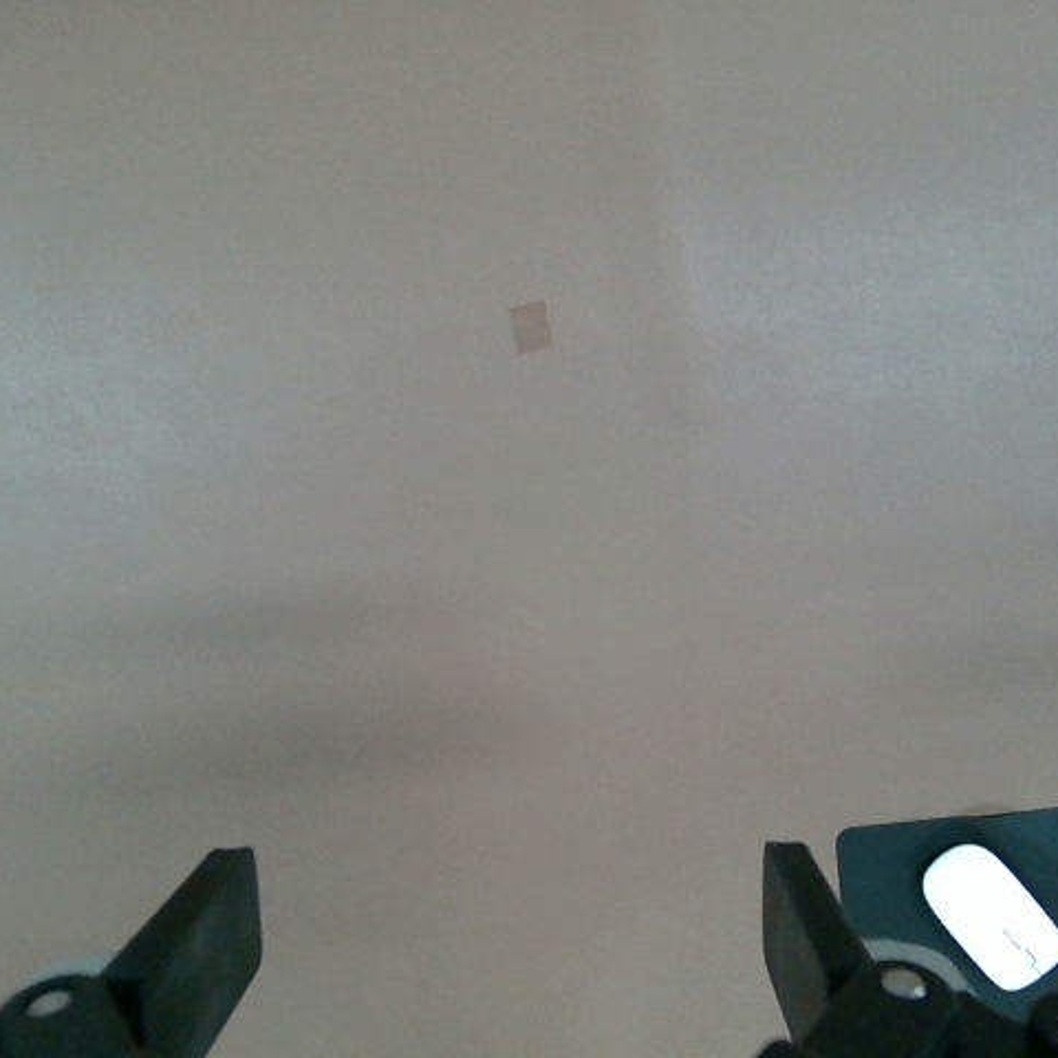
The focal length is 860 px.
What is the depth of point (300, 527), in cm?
56.2
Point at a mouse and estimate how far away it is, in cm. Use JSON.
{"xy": [975, 898], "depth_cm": 56.7}
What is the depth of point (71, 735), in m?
0.580
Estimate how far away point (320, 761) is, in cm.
58.0
